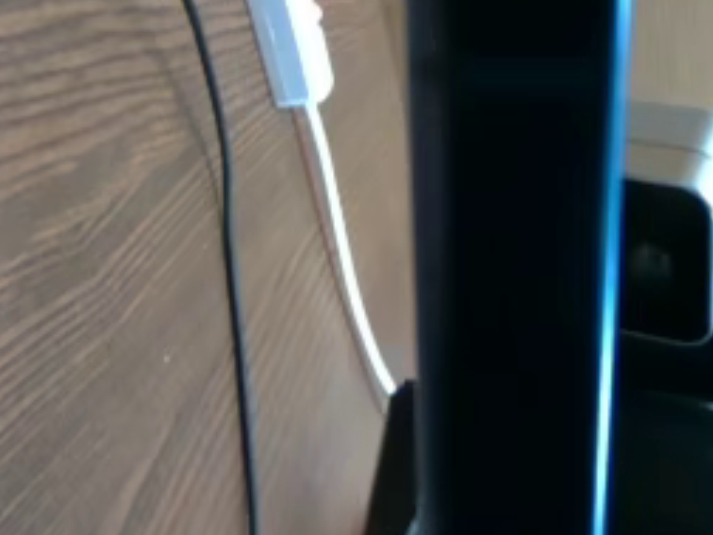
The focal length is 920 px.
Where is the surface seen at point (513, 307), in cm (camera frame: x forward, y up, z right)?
(4.9, -0.2, 0.9)

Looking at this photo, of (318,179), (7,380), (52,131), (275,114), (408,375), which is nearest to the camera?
(7,380)

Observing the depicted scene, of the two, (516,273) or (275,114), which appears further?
(275,114)

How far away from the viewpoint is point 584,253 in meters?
0.047

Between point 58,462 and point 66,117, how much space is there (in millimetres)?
121

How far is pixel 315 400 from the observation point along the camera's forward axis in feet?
1.817

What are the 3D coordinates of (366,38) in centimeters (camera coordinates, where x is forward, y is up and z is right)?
(83.5, 20.3, 1.2)

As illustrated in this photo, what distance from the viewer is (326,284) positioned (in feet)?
2.006

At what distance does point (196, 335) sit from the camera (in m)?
0.420

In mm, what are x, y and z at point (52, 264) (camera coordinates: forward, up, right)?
(324, 1, -97)

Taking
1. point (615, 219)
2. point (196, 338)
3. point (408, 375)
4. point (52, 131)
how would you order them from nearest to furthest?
point (615, 219) → point (52, 131) → point (196, 338) → point (408, 375)

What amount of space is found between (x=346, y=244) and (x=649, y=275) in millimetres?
495

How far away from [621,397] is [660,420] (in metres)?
0.011

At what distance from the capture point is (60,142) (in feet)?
1.119

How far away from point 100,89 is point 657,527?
275 mm

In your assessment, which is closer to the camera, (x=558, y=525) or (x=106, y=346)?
(x=558, y=525)

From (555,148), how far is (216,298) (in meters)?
0.406

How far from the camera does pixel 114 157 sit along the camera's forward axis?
14.79 inches

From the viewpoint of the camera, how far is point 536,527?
5.3cm

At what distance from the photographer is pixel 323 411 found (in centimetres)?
56.8

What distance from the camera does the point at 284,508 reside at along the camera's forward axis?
486 millimetres

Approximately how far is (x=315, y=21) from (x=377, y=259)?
22.6cm

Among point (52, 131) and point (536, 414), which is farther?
point (52, 131)
